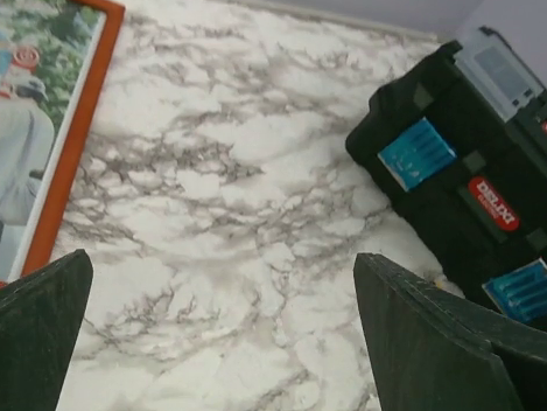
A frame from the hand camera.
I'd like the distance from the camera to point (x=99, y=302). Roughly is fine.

18 inches.

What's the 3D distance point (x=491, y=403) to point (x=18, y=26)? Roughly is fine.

25 inches.

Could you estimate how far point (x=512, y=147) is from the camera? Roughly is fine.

22 inches.

